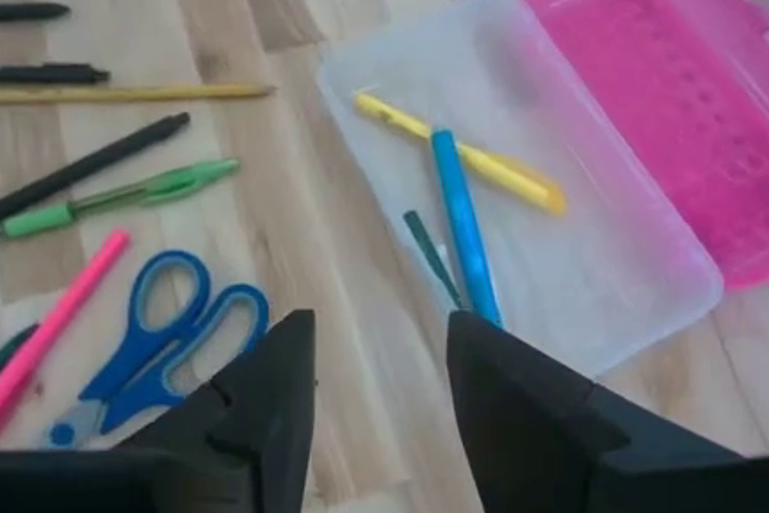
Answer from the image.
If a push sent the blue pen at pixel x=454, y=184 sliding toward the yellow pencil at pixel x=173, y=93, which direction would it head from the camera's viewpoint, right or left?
Left
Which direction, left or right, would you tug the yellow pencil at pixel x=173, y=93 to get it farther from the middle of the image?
Left
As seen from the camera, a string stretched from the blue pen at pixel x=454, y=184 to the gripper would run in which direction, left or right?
Left
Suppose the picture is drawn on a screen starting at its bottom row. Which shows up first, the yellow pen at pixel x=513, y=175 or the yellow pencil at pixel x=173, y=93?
The yellow pen
